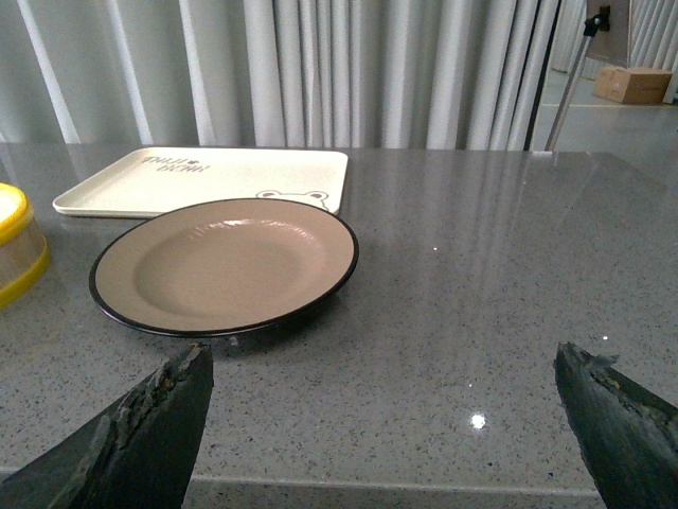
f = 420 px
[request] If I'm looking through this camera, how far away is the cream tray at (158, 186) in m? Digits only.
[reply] 0.631
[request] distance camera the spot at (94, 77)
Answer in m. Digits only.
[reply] 0.795
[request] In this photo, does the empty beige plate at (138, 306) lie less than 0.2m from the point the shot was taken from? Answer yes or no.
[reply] No.
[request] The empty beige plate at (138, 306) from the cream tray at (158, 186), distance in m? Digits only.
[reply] 0.369
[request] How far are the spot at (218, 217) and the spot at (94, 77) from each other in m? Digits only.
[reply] 0.571
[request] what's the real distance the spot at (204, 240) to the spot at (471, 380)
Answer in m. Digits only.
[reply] 0.285
